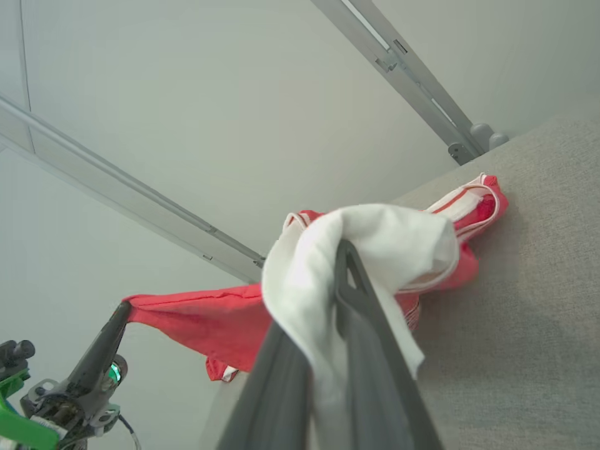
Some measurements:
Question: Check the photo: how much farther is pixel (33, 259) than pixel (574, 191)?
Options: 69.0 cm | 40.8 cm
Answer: 69.0 cm

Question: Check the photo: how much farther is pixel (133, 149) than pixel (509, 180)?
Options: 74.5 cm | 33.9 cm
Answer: 74.5 cm

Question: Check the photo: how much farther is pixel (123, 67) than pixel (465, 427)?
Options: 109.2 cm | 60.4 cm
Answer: 60.4 cm

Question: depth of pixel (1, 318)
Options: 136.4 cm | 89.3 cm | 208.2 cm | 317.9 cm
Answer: 89.3 cm

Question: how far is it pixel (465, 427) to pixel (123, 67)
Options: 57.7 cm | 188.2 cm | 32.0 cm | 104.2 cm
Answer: 104.2 cm

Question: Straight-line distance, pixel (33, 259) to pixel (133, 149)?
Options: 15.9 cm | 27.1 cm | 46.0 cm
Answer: 46.0 cm

